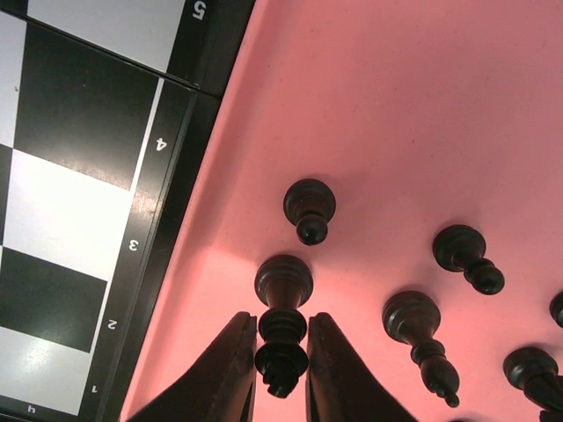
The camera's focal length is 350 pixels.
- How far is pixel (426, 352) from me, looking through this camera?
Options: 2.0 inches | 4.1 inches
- 4.1 inches
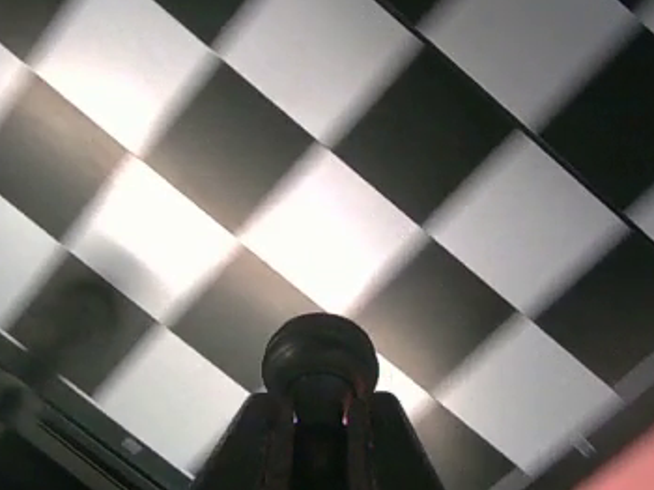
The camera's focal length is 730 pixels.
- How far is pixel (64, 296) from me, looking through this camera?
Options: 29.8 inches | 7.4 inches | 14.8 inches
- 7.4 inches
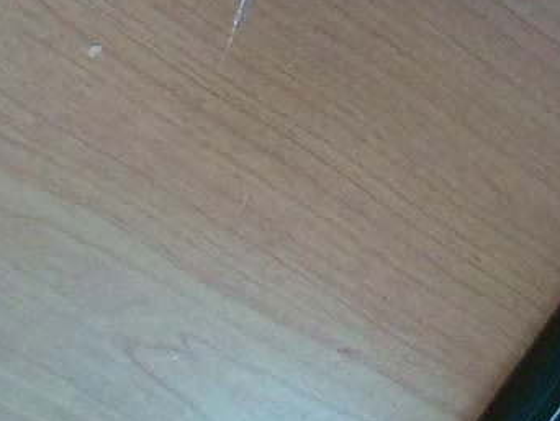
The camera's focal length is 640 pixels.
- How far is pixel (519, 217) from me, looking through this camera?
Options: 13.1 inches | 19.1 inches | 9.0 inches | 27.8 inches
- 9.0 inches
